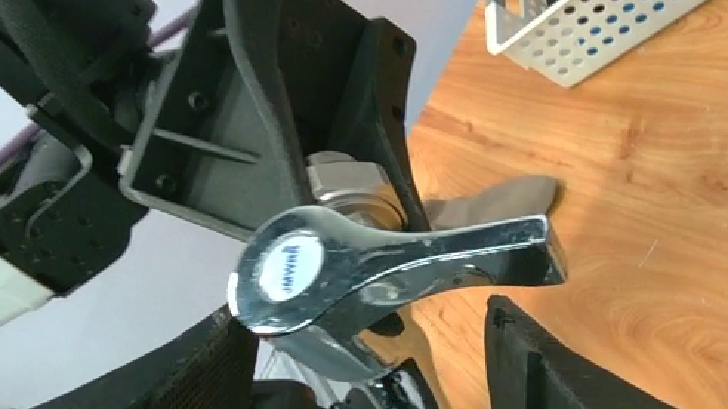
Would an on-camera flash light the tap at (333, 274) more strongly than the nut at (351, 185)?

yes

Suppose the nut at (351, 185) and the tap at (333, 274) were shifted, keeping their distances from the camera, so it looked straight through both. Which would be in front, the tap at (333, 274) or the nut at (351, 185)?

the tap

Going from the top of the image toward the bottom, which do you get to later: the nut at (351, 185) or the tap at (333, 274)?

the tap

